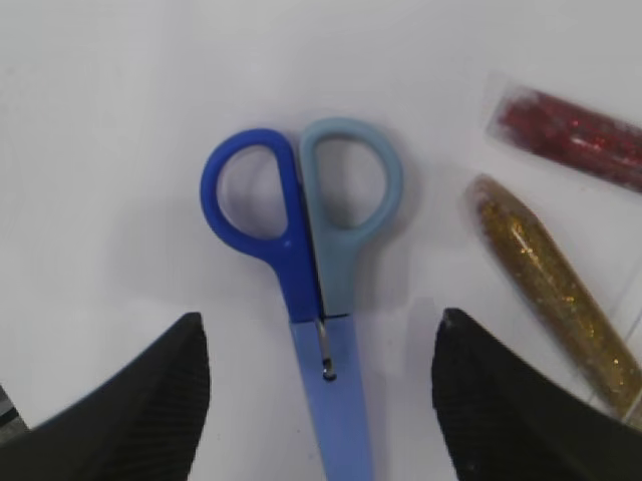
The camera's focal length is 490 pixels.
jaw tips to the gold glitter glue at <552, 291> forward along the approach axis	0.3 in
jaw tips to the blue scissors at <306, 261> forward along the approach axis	0.7 in
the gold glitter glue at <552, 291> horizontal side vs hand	right
